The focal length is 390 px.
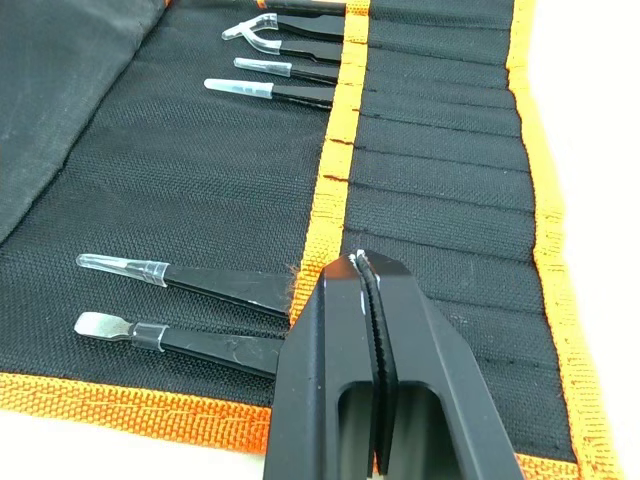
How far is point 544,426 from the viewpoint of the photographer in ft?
0.297

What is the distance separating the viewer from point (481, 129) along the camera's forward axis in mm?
141

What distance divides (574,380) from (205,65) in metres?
0.161

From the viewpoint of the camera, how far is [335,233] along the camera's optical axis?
0.376 feet

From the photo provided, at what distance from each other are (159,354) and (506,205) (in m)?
0.109

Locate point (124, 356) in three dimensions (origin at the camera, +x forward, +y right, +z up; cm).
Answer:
(9.9, -4.9, -3.0)

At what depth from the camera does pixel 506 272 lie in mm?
112

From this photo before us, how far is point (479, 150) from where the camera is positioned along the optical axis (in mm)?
136

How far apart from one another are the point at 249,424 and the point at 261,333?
21 millimetres

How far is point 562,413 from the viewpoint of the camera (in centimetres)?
9.2

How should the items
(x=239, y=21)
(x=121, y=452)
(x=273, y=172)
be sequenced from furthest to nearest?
(x=239, y=21)
(x=273, y=172)
(x=121, y=452)

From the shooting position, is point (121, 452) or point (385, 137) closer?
point (121, 452)

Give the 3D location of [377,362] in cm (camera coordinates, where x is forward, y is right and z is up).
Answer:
(6.3, 0.9, -2.0)

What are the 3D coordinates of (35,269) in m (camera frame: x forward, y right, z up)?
(0.108, -0.078, -0.009)

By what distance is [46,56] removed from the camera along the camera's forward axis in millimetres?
136

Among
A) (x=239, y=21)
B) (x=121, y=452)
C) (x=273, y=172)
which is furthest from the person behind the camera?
(x=239, y=21)

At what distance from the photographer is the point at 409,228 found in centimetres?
11.8

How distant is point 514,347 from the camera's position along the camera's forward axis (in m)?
0.100

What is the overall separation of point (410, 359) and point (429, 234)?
6.3 cm

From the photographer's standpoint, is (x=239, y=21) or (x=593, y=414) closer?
(x=593, y=414)

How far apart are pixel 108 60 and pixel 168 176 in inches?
2.34

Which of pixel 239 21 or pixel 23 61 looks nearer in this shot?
pixel 23 61

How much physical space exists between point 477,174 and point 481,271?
0.118 feet
